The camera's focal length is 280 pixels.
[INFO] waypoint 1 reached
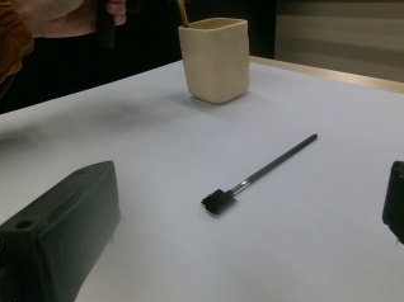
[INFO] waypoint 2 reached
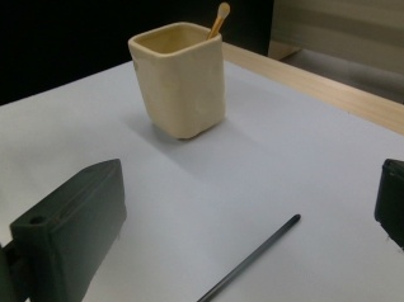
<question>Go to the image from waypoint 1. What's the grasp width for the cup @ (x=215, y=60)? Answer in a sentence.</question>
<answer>The real width of the cup @ (x=215, y=60) is roughly 98 millimetres.</answer>
